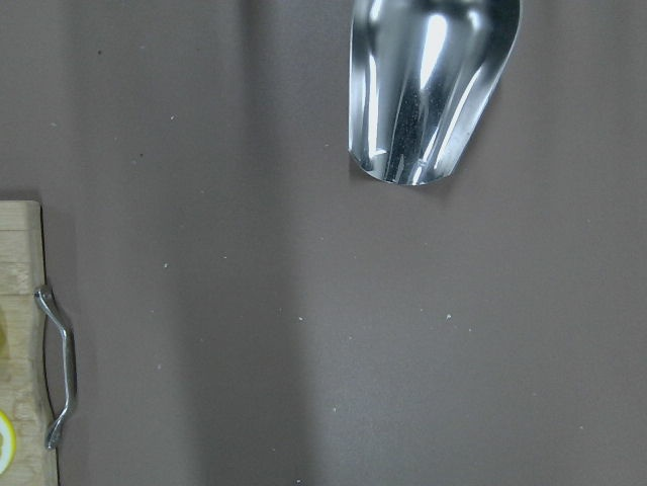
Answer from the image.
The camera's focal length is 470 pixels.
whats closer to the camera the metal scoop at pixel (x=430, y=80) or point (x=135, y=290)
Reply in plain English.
I'd say the metal scoop at pixel (x=430, y=80).

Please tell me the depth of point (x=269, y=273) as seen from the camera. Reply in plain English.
The camera is 330 millimeters from point (x=269, y=273).

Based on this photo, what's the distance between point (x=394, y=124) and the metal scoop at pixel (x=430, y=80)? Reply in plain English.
approx 33 millimeters

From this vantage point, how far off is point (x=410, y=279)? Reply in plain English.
Depth: 325 millimeters.

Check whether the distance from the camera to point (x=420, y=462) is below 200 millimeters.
Nope.

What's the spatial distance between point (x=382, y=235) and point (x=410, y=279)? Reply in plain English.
Roughly 37 millimeters.

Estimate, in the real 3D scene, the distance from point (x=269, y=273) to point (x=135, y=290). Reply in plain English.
~98 millimeters

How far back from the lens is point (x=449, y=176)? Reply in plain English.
It's about 319 millimeters away.

